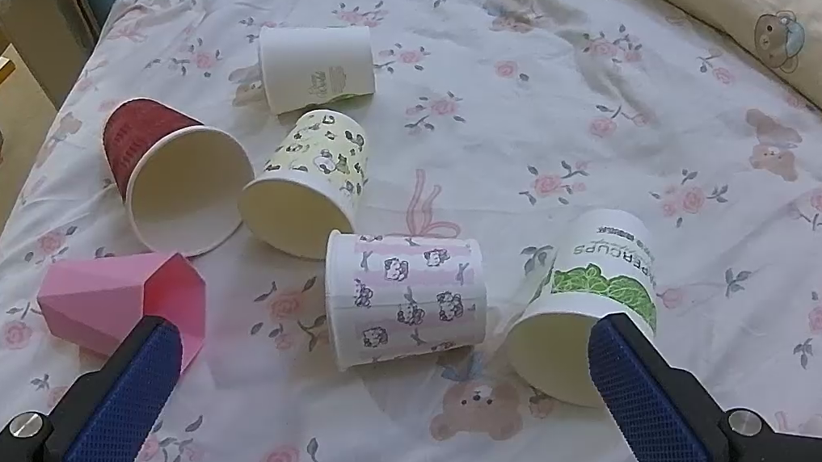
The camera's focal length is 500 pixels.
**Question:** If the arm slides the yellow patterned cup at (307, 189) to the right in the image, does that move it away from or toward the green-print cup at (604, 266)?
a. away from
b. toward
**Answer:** b.

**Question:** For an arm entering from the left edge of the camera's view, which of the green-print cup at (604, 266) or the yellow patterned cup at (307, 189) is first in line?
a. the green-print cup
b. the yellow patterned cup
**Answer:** b.

